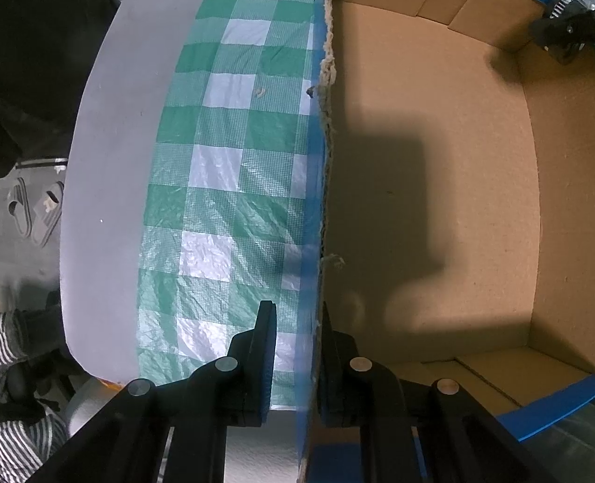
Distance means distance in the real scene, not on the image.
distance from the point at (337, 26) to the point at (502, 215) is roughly 20 centimetres
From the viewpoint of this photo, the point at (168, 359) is 17 centimetres away.
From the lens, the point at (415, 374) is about 17 centimetres away.
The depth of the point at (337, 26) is 18 centimetres.
